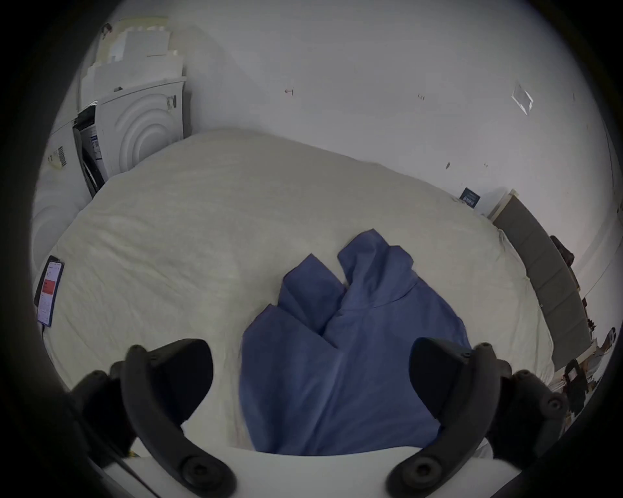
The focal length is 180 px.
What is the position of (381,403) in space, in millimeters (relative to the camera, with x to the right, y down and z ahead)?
(101, 225, 193)

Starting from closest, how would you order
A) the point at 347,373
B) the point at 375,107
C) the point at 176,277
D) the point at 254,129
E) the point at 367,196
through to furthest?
the point at 347,373
the point at 176,277
the point at 367,196
the point at 375,107
the point at 254,129

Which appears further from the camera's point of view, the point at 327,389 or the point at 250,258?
the point at 250,258

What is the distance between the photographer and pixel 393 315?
29.6 centimetres

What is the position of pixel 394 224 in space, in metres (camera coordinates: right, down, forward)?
(0.241, -0.074, 0.499)

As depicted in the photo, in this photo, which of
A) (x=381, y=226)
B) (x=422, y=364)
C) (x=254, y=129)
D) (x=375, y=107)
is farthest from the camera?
(x=254, y=129)

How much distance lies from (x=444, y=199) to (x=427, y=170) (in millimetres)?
206

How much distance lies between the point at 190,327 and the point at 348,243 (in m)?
0.340

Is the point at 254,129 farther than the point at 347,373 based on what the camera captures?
Yes

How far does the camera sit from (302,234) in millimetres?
382

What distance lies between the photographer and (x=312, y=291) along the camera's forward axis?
29.7 cm

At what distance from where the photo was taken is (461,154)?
747 millimetres

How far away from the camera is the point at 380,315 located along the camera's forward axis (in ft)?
0.954

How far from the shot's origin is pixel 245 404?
16.8 centimetres

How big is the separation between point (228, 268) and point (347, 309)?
0.208 m

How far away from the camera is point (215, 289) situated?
261 mm

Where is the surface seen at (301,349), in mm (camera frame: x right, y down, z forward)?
(-14, 135, 225)

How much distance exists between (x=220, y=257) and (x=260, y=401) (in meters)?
0.239

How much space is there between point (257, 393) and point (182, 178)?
55.0 cm

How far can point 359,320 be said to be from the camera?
278 millimetres

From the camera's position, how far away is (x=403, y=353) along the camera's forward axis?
0.251 metres

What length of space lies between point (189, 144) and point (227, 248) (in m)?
0.636

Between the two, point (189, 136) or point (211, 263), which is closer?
point (211, 263)
